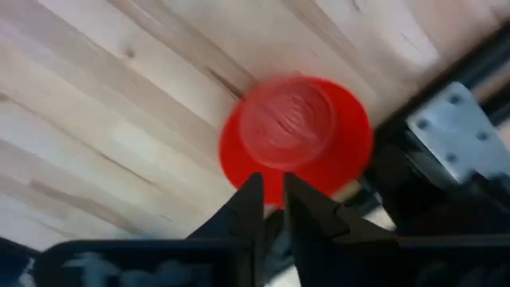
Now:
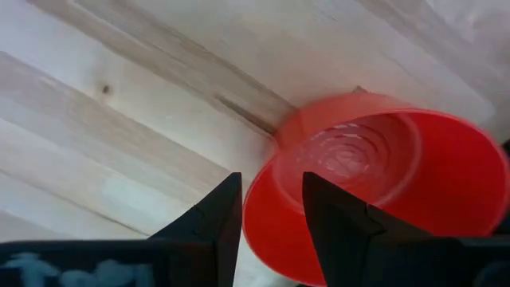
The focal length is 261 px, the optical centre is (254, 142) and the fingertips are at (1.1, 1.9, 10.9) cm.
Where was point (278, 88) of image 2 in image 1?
[247, 67]
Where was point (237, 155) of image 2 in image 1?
[217, 112]
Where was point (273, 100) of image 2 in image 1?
[244, 74]
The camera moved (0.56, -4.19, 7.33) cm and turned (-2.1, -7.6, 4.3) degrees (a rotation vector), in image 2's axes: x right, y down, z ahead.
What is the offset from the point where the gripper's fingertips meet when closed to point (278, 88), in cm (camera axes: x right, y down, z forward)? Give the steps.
Match in image 1: (247, 67)
Lens distortion: small
Corrected for the turn = (247, 67) rotated by (2.1, 7.6, -4.3) degrees = (276, 56)
Shift in y = 56 - 88 = -32 px
Pixels from centre = 56 - 142 = -86 px
Depth = (focal length * move down - pixels from centre * move ahead) / shift = (261 * (-4.19) - (-86) * 7.33) / (-32) = (-1093.59 - (-630.38)) / (-32) = -463.21 / (-32) = 14.5 cm
Right of the camera = (x - centre x) * depth / focal length = (278 - 254) * 14.5 / 261 = 1.3 cm
Down from the camera = (y - centre y) * depth / focal length = (88 - 142) * 14.5 / 261 = -3.0 cm
From the fingertips = (right, down, depth) - fingertips = (1.3, -3.0, 14.5) - (1.1, 1.9, 10.9) = (0.2, -4.9, 3.6) cm
Is that point where the fingertips would close? no
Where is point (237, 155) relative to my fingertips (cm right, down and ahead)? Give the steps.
Match in image 1: (217, 112)
Lens distortion: small
Corrected for the turn = (217, 112) rotated by (2.1, 7.6, -4.3) degrees = (249, 104)
Shift in y = 104 - 155 = -51 px
Pixels from centre = 104 - 142 = -38 px
Depth = (focal length * move down - pixels from centre * move ahead) / shift = (261 * (-4.19) - (-38) * 7.33) / (-51) = (-1093.59 - (-278.54)) / (-51) = -815.05 / (-51) = 16.0 cm
Right of the camera = (x - centre x) * depth / focal length = (237 - 254) * 16.0 / 261 = -1.0 cm
Down from the camera = (y - centre y) * depth / focal length = (155 - 142) * 16.0 / 261 = 0.8 cm
From the fingertips = (right, down, depth) - fingertips = (-1.0, 0.8, 16.0) - (1.1, 1.9, 10.9) = (-2.1, -1.1, 5.1) cm
Is that point where the fingertips would close? no
